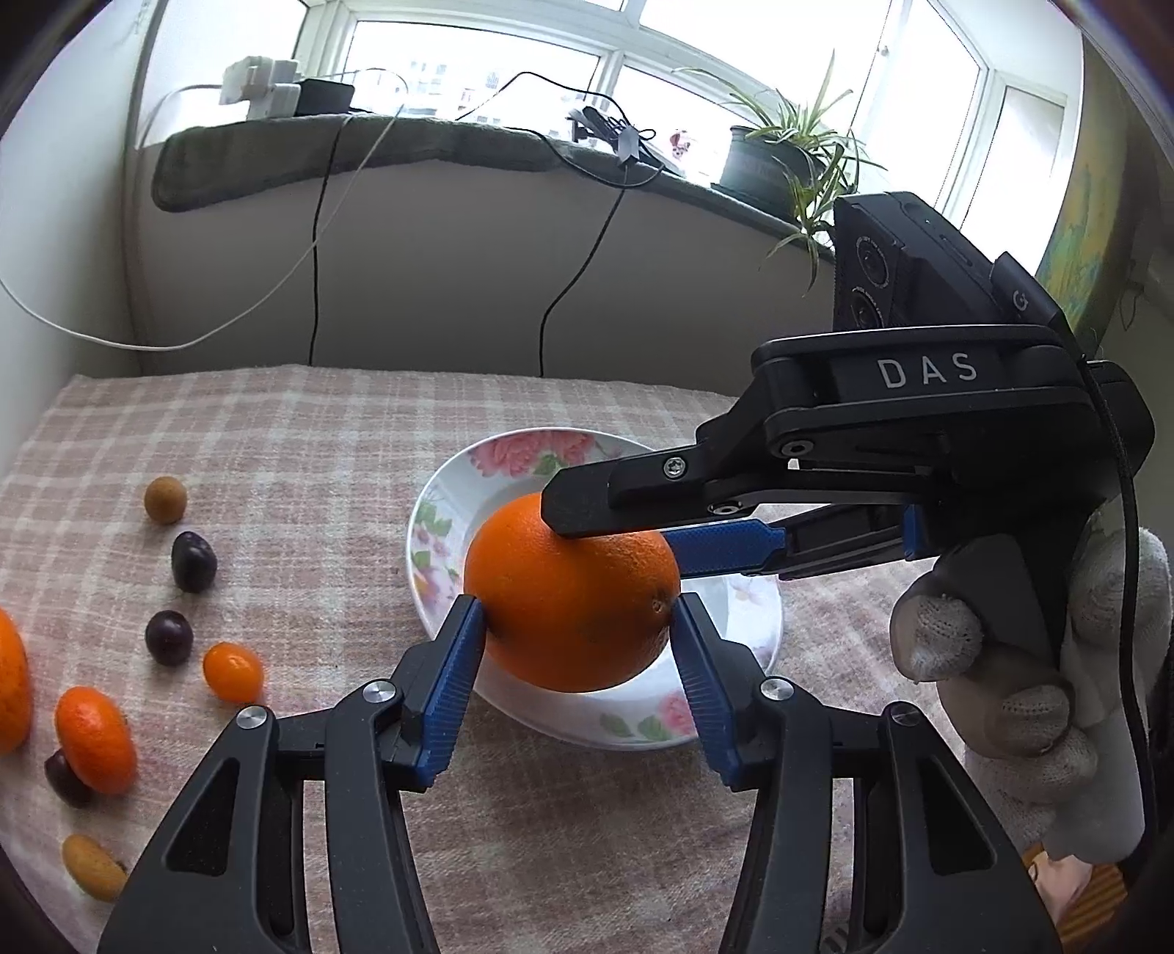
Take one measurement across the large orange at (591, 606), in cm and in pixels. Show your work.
Actual size ≈ 5.9 cm
Opposite edges: (465, 566), (666, 631)
Apparent size = √((666 − 465)² + (631 − 566)²) = 211 px
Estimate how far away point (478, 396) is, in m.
0.320
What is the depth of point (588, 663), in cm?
11.4
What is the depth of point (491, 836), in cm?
12.2
